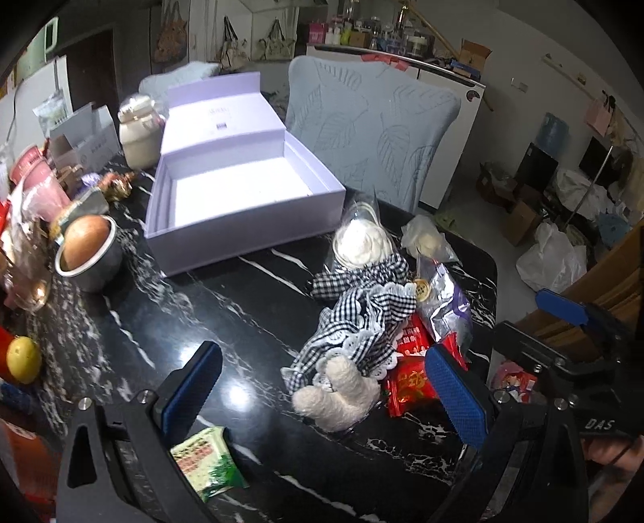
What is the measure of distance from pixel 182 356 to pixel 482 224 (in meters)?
2.07

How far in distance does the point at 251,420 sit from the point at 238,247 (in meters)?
0.18

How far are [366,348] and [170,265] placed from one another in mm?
215

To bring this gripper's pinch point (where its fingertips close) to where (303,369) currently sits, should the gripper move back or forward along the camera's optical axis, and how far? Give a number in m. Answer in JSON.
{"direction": "forward", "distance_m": 0.026}

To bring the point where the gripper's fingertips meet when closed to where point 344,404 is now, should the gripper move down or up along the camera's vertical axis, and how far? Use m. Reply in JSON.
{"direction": "down", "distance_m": 0.049}

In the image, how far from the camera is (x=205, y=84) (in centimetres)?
39.9

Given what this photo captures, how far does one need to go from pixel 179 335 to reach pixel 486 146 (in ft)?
8.88

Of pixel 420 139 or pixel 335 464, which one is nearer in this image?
pixel 335 464

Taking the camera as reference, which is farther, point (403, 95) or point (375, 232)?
point (403, 95)

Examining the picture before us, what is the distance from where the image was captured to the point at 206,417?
158mm

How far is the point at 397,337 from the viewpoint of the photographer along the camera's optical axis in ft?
0.66

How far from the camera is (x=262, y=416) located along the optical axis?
0.545 feet

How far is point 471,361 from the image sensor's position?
207mm

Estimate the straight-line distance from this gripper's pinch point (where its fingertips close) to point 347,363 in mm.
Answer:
26

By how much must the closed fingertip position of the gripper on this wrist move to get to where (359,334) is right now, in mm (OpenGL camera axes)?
(25, -6, -25)

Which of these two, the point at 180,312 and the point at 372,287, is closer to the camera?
the point at 372,287

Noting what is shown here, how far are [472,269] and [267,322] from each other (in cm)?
26.9

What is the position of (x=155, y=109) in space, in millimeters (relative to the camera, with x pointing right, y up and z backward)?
(-331, 326, -329)

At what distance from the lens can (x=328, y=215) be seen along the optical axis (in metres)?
0.28

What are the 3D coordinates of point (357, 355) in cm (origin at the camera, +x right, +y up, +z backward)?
(2.2, -5.1, -14.5)

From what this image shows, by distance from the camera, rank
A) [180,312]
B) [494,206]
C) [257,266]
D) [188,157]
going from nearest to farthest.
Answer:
[180,312] < [257,266] < [188,157] < [494,206]

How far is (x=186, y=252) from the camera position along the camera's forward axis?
0.750 feet

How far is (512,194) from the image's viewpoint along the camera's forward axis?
176.2 centimetres

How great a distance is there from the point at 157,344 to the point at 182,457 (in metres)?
0.11

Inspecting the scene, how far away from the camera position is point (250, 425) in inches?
6.30

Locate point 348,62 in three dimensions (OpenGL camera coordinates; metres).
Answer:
(0.074, 0.565, -0.486)

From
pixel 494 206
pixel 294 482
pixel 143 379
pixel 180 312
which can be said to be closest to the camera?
pixel 294 482
